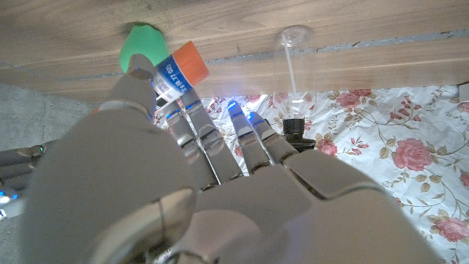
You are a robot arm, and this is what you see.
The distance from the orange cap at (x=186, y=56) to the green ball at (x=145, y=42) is 5.9 inches.
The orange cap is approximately 0.7 inches in width.
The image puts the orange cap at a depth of 4.7 inches.
